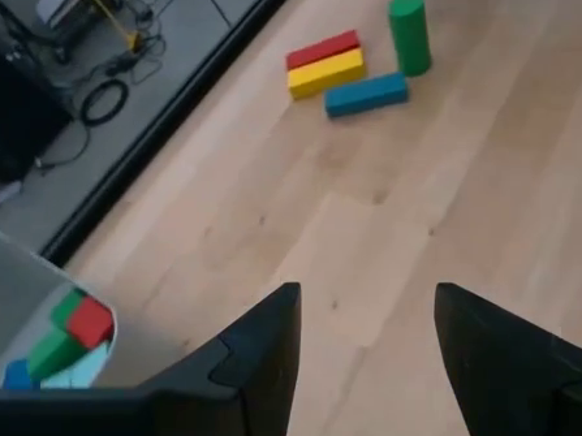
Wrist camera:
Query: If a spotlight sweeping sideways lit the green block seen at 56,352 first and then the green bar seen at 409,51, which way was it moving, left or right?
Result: right
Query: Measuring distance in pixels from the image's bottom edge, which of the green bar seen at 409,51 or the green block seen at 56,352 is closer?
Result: the green block
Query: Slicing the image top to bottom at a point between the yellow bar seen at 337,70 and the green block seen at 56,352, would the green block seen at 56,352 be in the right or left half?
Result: left
